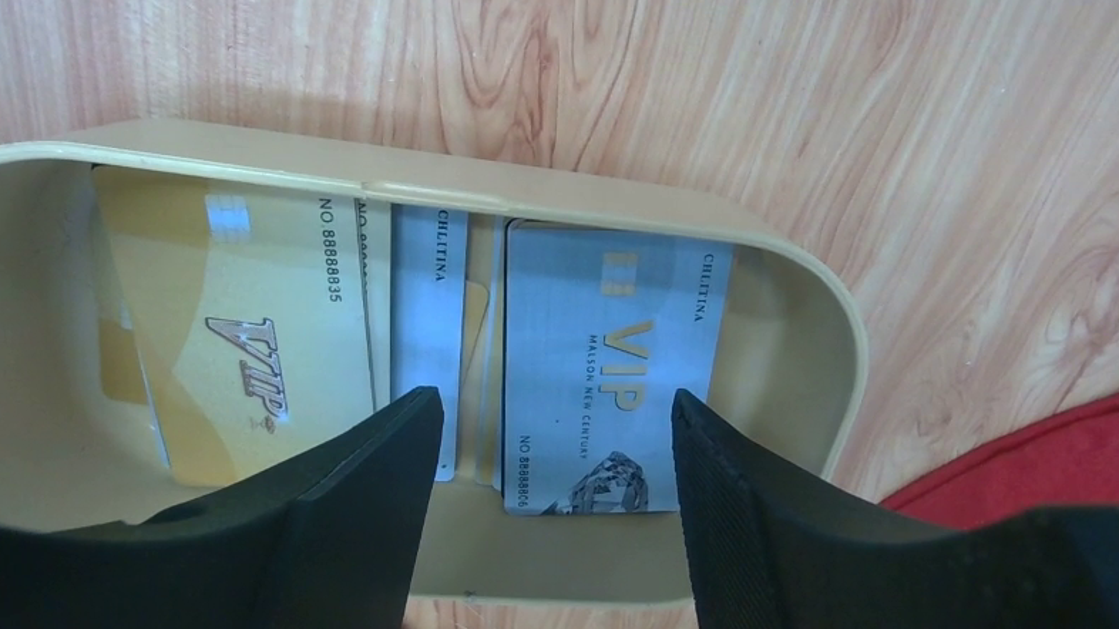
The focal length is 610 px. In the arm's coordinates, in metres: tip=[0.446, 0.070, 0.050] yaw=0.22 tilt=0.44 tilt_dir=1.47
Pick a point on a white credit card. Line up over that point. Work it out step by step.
White credit card: pixel (615, 295)
Where the gripper would land: (544, 375)
Gap right in the image ≈ 0.018 m
Gap up in the image ≈ 0.022 m
Image right, in the arm's axes = (cos(yaw), sin(yaw)) = (cos(0.22), sin(0.22)) = (0.976, 0.218)
Image up, in the arm's axes = (-sin(yaw), cos(yaw)) = (-0.218, 0.976)
Move = gap right · image right + gap up · image up = 0.018 · (0.976, 0.218) + 0.022 · (-0.218, 0.976) = (0.013, 0.025) m
Target = tip + move = (0.446, 0.070) + (0.013, 0.025) = (0.459, 0.095) m
Distance to move = √(0.013² + 0.025²) = 0.028 m
Lined up before the move (within 0.02 m)? 0.028 ≥ 0.02, so no
